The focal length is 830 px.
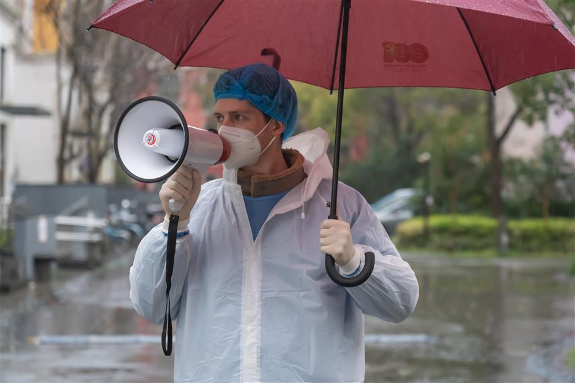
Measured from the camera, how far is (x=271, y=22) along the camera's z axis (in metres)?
3.43

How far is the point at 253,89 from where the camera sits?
9.12 ft

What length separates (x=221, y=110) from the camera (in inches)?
110

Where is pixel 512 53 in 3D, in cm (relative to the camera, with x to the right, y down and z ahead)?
(90, -55, 330)

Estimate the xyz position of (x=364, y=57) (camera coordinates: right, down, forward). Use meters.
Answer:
(0.33, -0.57, 3.52)

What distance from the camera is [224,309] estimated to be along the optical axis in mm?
2705

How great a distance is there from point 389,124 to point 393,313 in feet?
118

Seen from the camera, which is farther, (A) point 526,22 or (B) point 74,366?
(B) point 74,366

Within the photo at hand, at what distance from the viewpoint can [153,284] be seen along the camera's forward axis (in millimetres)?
2727

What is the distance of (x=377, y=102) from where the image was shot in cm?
3494

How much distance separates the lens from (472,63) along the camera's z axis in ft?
11.3

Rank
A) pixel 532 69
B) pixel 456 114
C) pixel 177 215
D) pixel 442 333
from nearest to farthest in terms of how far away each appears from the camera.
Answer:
pixel 177 215, pixel 532 69, pixel 442 333, pixel 456 114

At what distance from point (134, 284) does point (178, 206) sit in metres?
0.37

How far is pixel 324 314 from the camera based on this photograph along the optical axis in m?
2.68

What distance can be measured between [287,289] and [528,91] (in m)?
8.74

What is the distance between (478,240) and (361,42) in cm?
2208

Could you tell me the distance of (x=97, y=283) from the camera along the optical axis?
51.8ft

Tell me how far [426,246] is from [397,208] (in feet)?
12.0

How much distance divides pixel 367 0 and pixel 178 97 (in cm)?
3046

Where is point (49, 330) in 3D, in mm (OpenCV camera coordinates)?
(-2979, 1737, 10398)

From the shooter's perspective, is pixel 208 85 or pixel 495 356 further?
pixel 208 85

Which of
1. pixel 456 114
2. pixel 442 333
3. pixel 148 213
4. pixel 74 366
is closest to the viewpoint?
pixel 74 366

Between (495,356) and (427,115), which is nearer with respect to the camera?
(495,356)
